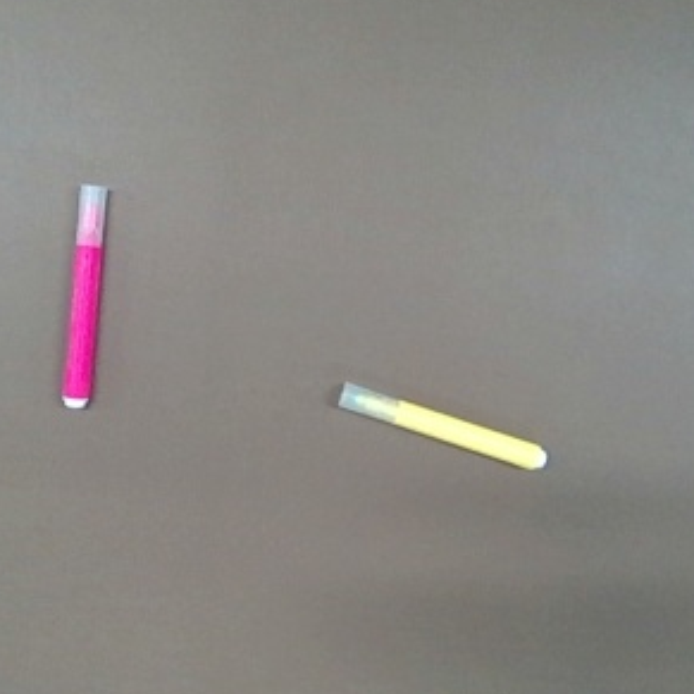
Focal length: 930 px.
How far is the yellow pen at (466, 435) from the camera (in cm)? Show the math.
True size ≈ 13.2 cm
Edges: (343, 394), (544, 461)
Size in pixels = √((544 − 343)² + (461 − 394)²) = 212 px
Depth = focal length × true size ÷ size in pixels = 930 × 13.2 ÷ 212 = 57.9 cm
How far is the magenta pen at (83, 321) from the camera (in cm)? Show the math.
True size ≈ 13.2 cm
Edges: (76, 409), (94, 188)
Size in pixels = √((94 − 76)² + (409 − 188)²) = 222 px
Depth = focal length × true size ÷ size in pixels = 930 × 13.2 ÷ 222 = 55.3 cm
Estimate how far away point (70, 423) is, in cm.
57.0
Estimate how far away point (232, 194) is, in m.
0.55
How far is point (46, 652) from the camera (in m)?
0.59
